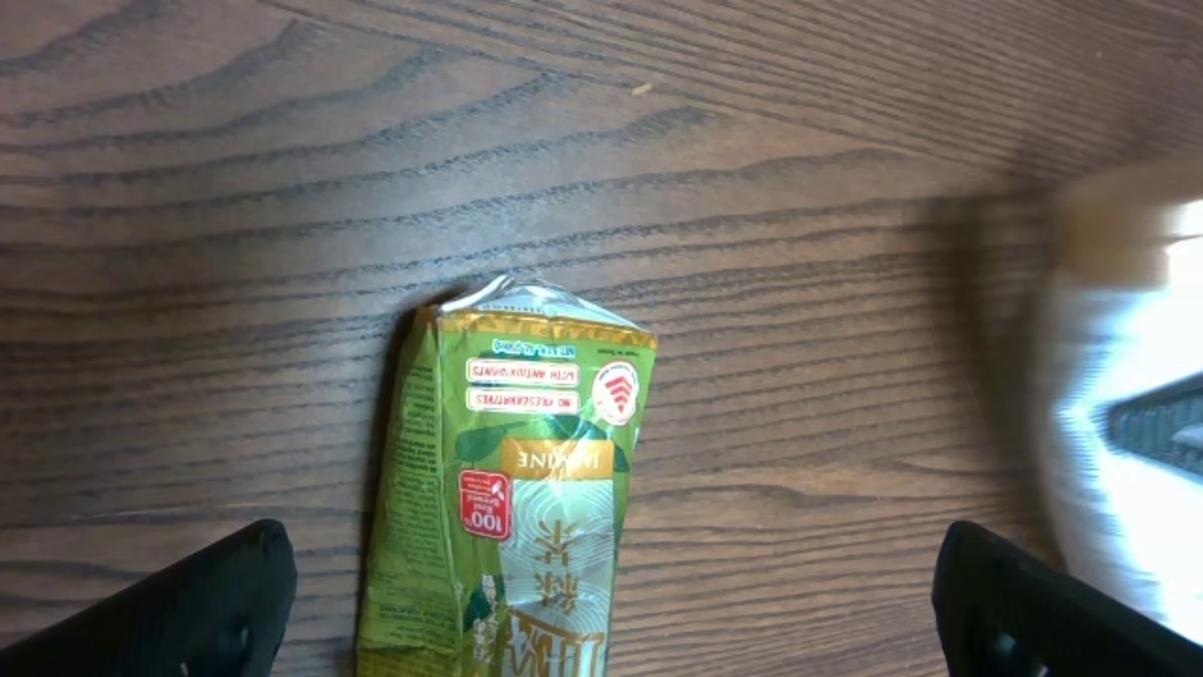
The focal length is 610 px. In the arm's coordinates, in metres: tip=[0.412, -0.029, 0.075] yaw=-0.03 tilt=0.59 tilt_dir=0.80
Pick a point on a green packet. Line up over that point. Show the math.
Green packet: at (523, 378)
Where the gripper would land: (525, 493)
Gap right in the image ≈ 0.000 m
Gap up in the image ≈ 0.024 m
Image right, in the arm's axes = (cos(yaw), sin(yaw)) = (cos(-0.03), sin(-0.03)) = (1.000, -0.030)
Image up, in the arm's axes = (-sin(yaw), cos(yaw)) = (0.030, 1.000)
Move = gap right × image right + gap up × image up = 0.000 × (1.000, -0.030) + 0.024 × (0.030, 1.000) = (0.001, 0.024) m
Target = tip + move = (0.412, -0.029) + (0.001, 0.024) = (0.413, -0.005) m
Length of the move = √(0.001² + 0.024²) = 0.024 m
Lined up before the move (within 0.02 m)? 0.024 ≥ 0.02, so no
